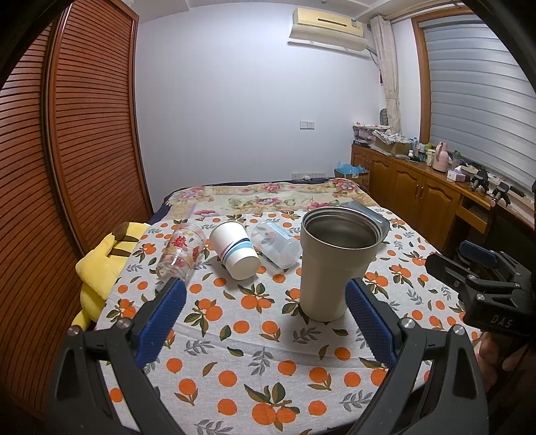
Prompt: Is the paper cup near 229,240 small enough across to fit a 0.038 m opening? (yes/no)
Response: no

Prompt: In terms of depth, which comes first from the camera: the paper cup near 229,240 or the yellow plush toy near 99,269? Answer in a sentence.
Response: Of the yellow plush toy near 99,269 and the paper cup near 229,240, the one nearer the lens is the paper cup.

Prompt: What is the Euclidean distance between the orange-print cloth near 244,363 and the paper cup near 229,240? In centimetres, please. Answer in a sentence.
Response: The actual distance between the orange-print cloth near 244,363 and the paper cup near 229,240 is close to 18.7 cm.

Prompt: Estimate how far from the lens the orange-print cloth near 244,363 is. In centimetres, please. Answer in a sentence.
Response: The orange-print cloth near 244,363 has a depth from the camera of 19.7 cm.

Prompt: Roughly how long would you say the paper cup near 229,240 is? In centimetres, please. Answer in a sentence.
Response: The estimated length of the paper cup near 229,240 is 10.3 cm.

